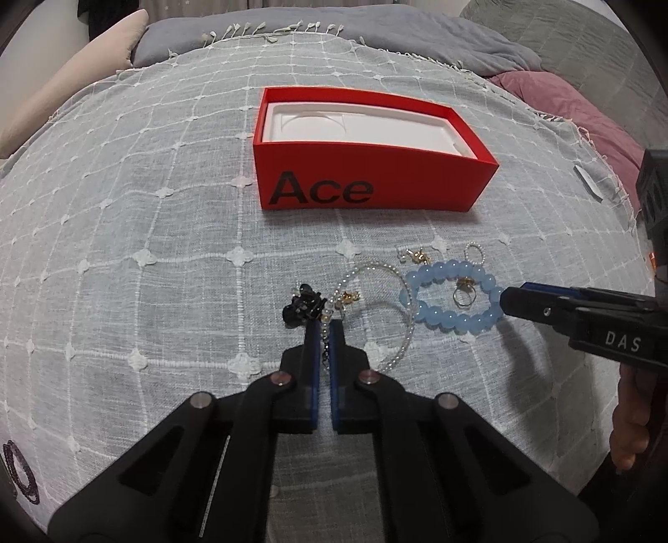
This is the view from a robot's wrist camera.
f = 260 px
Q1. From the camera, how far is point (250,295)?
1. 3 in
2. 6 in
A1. 2

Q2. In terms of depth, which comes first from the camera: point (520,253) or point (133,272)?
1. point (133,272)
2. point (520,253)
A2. 1

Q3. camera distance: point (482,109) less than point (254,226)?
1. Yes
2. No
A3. 2

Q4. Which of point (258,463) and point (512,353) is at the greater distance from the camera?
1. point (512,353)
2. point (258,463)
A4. 1

